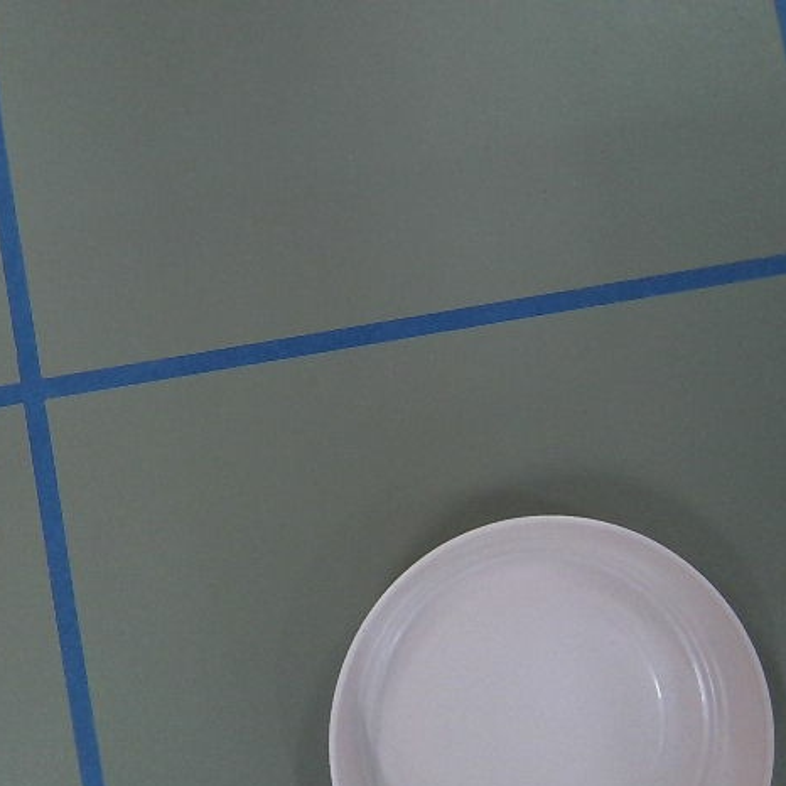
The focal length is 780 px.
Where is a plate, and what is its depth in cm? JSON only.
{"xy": [550, 665], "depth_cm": 38.1}
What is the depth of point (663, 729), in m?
0.38
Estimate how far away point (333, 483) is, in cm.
38.7
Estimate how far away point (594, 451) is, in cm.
39.0
